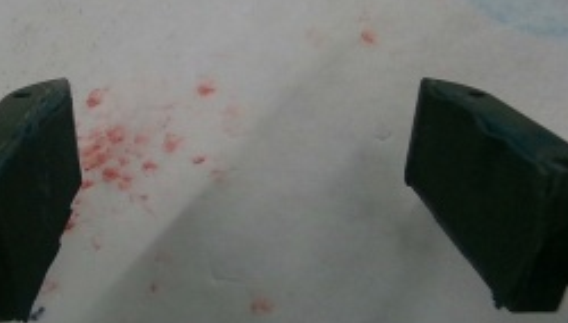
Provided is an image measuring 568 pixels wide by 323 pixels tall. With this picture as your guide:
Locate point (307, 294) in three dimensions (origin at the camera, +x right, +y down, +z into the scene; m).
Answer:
(0.005, 0.029, 0.110)

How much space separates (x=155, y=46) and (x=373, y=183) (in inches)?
2.90

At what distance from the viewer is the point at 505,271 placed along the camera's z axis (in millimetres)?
82

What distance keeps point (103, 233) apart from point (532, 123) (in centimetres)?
9.4

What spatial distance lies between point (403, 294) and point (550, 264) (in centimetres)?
3.6

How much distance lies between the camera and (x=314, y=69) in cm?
13.3

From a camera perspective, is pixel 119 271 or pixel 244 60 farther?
pixel 244 60

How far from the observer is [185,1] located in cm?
14.8

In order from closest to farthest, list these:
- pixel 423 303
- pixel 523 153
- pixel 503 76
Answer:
pixel 523 153, pixel 423 303, pixel 503 76

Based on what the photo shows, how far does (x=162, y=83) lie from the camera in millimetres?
136

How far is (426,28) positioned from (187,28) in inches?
2.62

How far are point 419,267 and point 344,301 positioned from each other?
1.8cm

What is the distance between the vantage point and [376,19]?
0.138 m

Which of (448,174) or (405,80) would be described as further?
(405,80)

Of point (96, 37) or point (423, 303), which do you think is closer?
point (423, 303)

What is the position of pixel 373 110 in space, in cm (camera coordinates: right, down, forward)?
(2.2, -1.3, 12.7)

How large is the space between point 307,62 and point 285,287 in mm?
60

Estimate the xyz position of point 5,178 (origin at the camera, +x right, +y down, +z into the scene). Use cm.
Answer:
(-4.1, 0.3, 6.9)

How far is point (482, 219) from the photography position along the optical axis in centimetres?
8.6

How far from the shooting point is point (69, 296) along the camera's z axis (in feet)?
0.369

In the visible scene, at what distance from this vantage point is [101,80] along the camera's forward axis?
0.452 ft

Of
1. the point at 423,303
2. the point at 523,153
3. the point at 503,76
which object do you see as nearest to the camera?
the point at 523,153

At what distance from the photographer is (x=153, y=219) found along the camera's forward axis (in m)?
0.119
